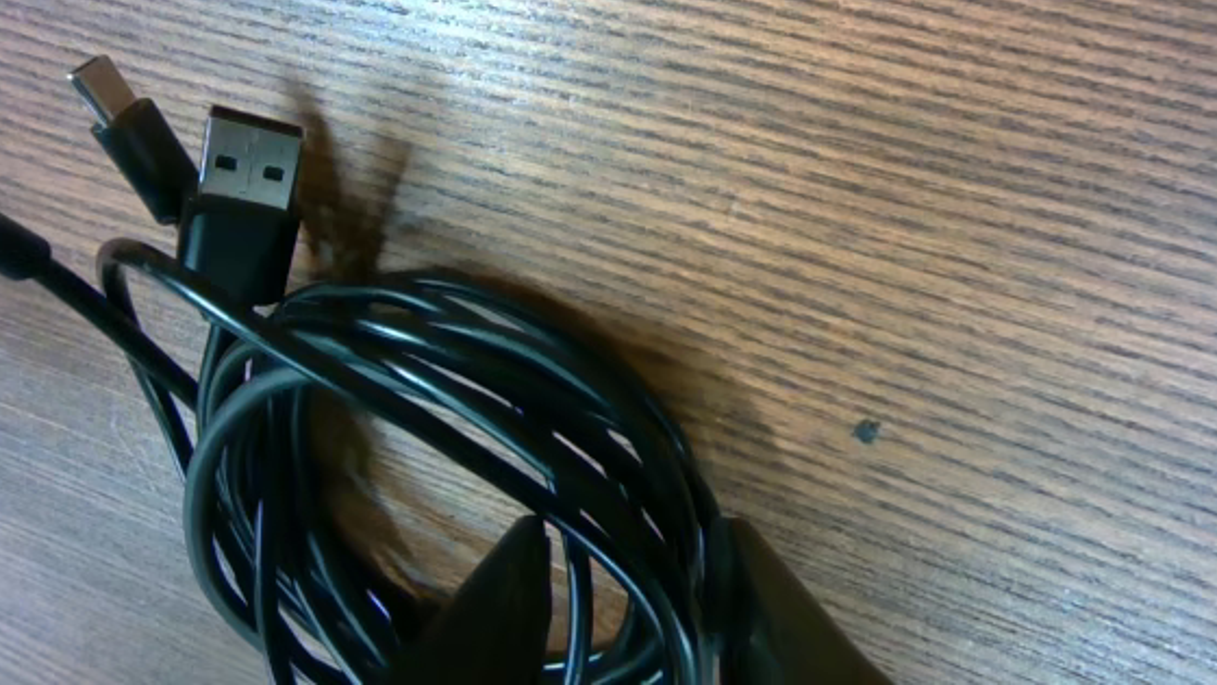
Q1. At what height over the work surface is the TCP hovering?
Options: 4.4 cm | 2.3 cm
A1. 2.3 cm

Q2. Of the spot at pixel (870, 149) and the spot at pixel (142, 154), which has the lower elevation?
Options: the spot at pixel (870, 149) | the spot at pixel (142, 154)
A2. the spot at pixel (870, 149)

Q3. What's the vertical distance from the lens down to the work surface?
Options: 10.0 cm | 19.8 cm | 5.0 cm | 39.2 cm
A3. 10.0 cm

